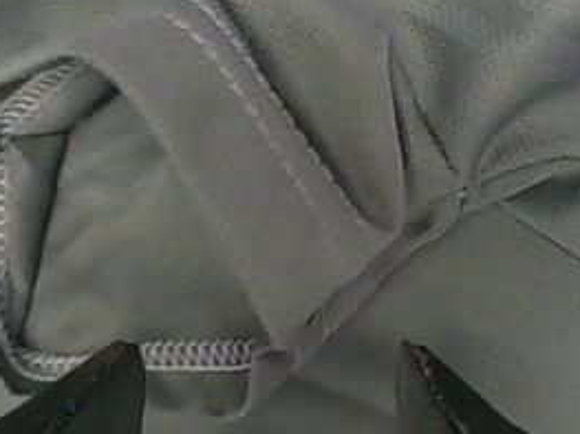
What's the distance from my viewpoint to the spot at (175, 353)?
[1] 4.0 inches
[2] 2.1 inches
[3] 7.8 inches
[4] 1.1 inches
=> 3
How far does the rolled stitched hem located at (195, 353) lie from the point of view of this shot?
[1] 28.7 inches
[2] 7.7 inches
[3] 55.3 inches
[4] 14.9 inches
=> 2
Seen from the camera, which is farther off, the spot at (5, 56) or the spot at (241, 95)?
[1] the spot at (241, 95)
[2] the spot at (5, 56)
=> 2
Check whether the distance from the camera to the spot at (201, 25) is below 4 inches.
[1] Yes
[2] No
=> 2
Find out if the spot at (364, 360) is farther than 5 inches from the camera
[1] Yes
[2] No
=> 1
